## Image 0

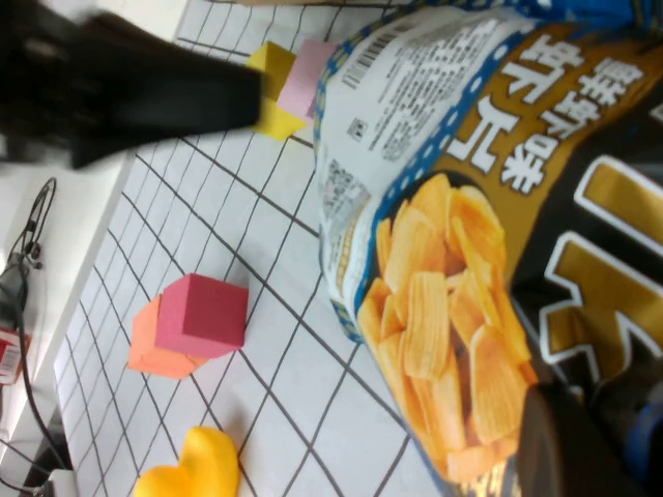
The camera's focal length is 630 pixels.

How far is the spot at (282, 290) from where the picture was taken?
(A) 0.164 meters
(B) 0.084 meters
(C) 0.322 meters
C
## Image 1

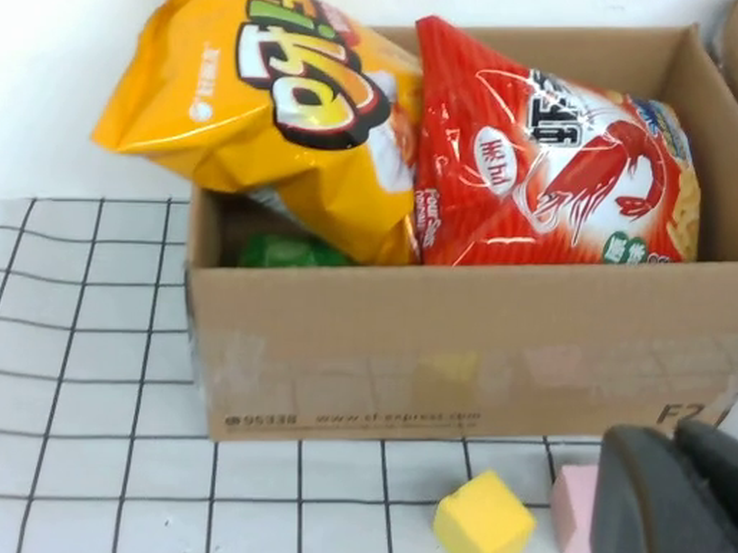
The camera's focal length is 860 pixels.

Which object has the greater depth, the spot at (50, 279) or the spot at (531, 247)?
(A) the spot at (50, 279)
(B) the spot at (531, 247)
A
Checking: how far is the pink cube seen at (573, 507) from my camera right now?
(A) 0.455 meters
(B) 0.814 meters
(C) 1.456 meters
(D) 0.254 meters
A
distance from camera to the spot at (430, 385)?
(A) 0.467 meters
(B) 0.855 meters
A
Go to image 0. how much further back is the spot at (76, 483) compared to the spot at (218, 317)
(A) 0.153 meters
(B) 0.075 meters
A
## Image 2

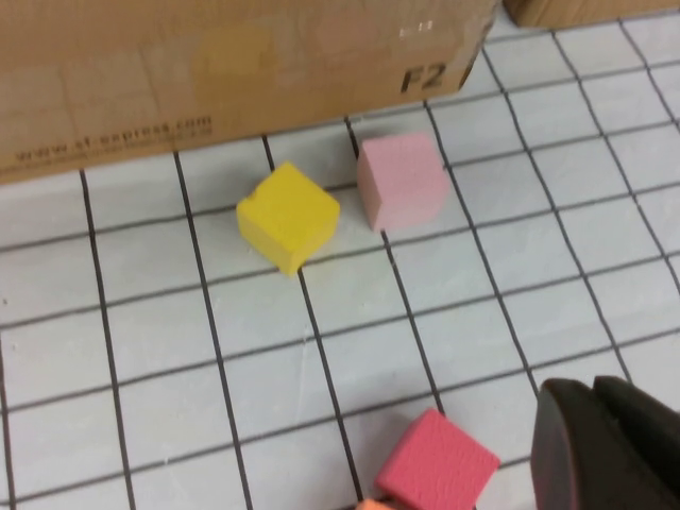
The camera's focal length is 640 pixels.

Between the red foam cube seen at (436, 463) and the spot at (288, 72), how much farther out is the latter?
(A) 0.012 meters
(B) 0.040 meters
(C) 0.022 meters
B
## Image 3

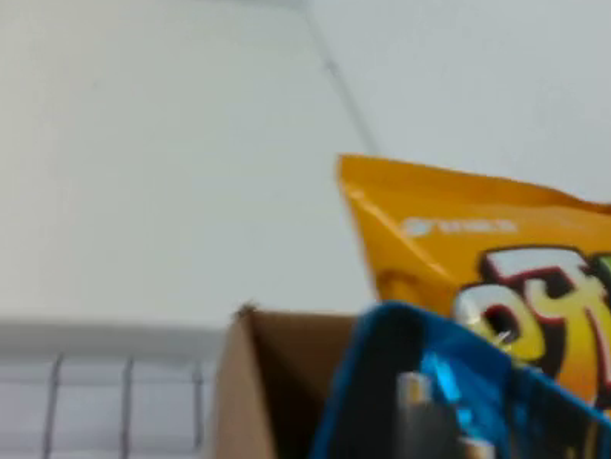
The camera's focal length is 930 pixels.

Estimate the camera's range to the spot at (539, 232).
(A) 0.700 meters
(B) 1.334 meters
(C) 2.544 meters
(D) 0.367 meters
D
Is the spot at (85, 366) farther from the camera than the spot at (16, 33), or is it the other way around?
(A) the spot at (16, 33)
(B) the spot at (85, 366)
A
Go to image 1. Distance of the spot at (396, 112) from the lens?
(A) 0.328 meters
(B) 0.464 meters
B
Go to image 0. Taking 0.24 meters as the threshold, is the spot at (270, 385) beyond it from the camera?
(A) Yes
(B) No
A
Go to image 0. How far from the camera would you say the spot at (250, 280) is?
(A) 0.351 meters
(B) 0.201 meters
A
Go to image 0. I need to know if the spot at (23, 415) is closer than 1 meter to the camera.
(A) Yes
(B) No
A
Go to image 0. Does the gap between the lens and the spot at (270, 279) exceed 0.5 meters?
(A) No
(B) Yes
A
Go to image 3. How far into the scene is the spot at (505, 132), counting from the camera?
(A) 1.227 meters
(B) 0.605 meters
B
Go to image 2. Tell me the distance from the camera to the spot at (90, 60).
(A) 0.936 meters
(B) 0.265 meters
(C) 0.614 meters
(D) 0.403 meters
B
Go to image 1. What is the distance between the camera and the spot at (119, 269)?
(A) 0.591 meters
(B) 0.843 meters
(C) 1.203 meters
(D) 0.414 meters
A
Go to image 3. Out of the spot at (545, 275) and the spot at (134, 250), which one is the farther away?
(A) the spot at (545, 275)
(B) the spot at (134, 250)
B
